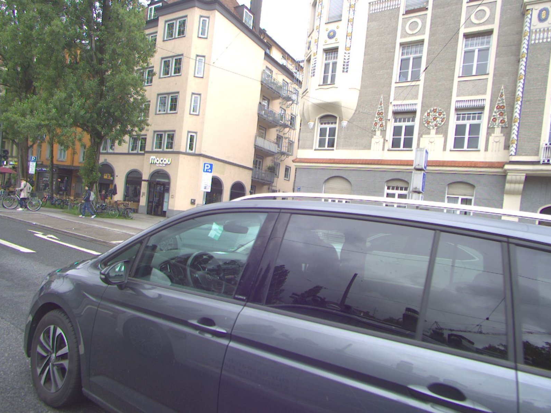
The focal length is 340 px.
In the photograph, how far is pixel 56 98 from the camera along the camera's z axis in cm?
1772

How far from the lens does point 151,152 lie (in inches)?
1131

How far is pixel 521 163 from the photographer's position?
15626 mm

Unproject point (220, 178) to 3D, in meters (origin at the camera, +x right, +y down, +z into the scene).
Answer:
(-4.75, -2.29, 29.23)

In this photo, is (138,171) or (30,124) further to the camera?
(138,171)

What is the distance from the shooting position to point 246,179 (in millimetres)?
32404

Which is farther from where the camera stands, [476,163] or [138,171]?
[138,171]

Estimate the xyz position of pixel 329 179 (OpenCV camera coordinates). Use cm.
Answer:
(338, -165, 2147)

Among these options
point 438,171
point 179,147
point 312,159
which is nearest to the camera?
point 438,171

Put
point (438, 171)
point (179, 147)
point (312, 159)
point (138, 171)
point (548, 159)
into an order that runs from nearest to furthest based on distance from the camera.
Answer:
point (548, 159), point (438, 171), point (312, 159), point (179, 147), point (138, 171)

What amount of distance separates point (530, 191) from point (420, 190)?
7913 mm

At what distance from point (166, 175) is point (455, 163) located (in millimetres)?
20958

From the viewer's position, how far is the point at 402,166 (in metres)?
18.9

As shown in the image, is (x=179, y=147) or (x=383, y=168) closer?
(x=383, y=168)

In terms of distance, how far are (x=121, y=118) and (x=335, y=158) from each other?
13083mm

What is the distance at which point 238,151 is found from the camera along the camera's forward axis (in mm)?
31132

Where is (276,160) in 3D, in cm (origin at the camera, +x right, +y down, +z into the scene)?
(10, -507, 3876)

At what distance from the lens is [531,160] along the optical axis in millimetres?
15490

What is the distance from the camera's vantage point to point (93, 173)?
21179 millimetres

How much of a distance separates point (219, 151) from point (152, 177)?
19.6 feet

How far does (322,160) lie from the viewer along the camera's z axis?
2141 centimetres

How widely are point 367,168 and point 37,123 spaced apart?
1793cm

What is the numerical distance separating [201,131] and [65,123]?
34.6 ft
